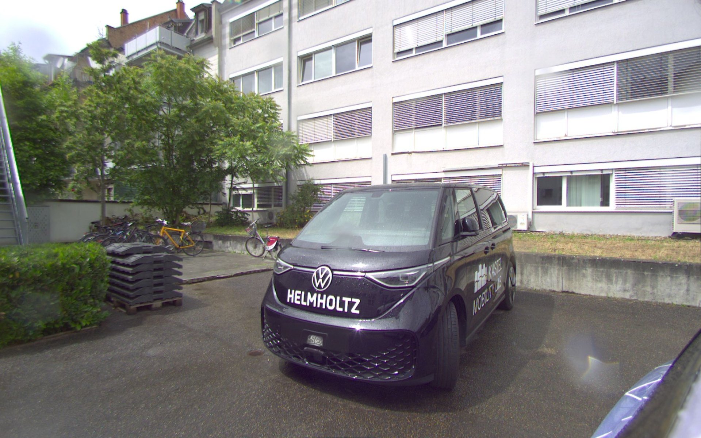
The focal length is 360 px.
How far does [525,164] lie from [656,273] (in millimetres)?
6614

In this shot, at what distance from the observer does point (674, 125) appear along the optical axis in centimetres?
995

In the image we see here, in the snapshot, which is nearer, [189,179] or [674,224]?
[674,224]

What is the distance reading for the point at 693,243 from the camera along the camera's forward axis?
8.15 metres

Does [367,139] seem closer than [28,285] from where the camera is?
No

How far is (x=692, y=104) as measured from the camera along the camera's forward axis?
9.87 m

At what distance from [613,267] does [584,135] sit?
6.35 meters

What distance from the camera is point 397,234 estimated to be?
5.14 meters

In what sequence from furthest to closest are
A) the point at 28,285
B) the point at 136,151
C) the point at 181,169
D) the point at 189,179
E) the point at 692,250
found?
the point at 189,179, the point at 181,169, the point at 136,151, the point at 692,250, the point at 28,285

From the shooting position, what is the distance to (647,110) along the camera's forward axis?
10.4 meters

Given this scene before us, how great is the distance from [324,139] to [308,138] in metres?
0.99

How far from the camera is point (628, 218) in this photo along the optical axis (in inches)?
415

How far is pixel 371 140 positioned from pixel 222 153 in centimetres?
626

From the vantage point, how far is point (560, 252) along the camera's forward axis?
6902 millimetres

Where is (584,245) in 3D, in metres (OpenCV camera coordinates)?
(5.22, 0.64, 7.93)

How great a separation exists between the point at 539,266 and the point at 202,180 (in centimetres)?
1200

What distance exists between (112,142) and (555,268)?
13.7 metres

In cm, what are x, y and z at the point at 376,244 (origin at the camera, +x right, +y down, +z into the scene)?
(29, 26, 335)

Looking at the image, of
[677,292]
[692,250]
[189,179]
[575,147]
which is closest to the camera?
[677,292]

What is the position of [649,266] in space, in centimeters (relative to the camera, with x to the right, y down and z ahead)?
(507, 83, 605)

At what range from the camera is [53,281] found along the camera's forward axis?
4.40m

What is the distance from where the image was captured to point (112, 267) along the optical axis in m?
5.90

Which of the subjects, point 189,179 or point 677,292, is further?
point 189,179
